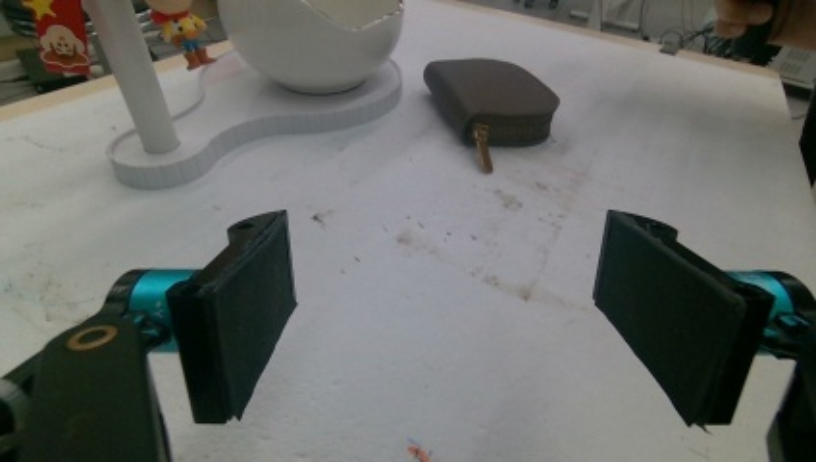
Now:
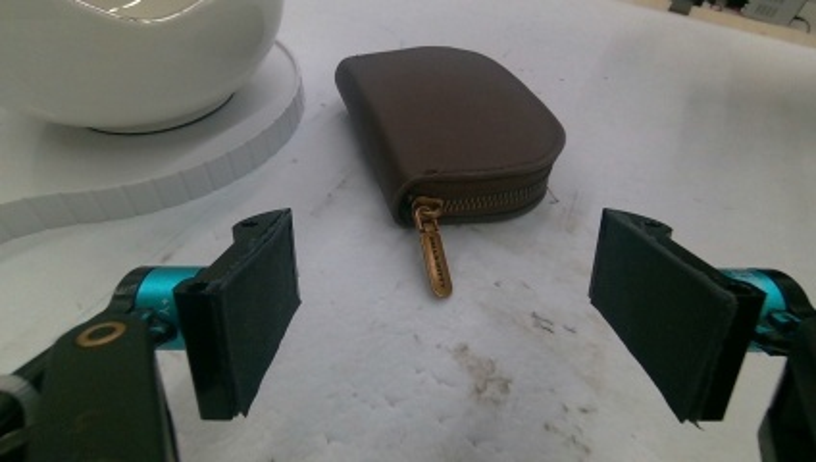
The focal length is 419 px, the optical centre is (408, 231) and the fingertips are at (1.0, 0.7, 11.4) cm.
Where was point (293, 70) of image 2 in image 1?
[397, 73]
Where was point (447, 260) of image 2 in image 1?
[490, 156]
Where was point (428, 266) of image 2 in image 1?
[479, 157]
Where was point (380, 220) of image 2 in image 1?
[452, 142]
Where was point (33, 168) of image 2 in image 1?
[250, 106]
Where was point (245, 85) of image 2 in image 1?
[371, 76]
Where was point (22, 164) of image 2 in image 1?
[246, 102]
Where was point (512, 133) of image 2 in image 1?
[529, 97]
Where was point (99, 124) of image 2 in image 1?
[295, 82]
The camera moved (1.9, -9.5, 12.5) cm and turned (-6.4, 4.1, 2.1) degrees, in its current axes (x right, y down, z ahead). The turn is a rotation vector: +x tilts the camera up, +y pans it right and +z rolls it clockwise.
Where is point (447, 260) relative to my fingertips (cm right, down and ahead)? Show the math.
In image 1: (490, 156)
Lens distortion: small
With the camera's turn undone = (490, 156) rotated by (6.4, -4.1, -2.1) degrees = (457, 105)
Disparity in y = 105 - 260 = -155 px
Pixels from centre = 105 - 231 = -126 px
Depth = (focal length × move down - pixels from centre × move ahead) / disparity = (419 × (-9.5) - (-126) × 12.5) / (-155) = (-3980.5 - (-1575)) / (-155) = -2405.5 / (-155) = 15.5 cm
Right of the camera = (x - centre x) × depth / focal length = (447 - 408) × 15.5 / 419 = 1.4 cm
Down from the camera = (y - centre y) × depth / focal length = (260 - 231) × 15.5 / 419 = 1.1 cm
From the fingertips = (right, down, depth) - fingertips = (1.4, 1.1, 15.5) - (1.0, 0.7, 11.4) = (0.4, 0.4, 4.1) cm
Between the fingers? no
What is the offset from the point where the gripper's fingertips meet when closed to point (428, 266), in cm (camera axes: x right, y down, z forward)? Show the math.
In image 1: (479, 157)
Lens distortion: small
With the camera's turn undone = (479, 157) rotated by (6.4, -4.1, -2.1) degrees = (446, 106)
Disparity in y = 106 - 266 = -160 px
Pixels from centre = 106 - 231 = -125 px
Depth = (focal length × move down - pixels from centre × move ahead) / disparity = (419 × (-9.5) - (-125) × 12.5) / (-160) = (-3980.5 - (-1562.5)) / (-160) = -2418 / (-160) = 15.1 cm
Right of the camera = (x - centre x) × depth / focal length = (428 - 408) × 15.1 / 419 = 0.7 cm
Down from the camera = (y - centre y) × depth / focal length = (266 - 231) × 15.1 / 419 = 1.3 cm
From the fingertips = (right, down, depth) - fingertips = (0.7, 1.3, 15.1) - (1.0, 0.7, 11.4) = (-0.3, 0.6, 3.7) cm
Between the fingers? no
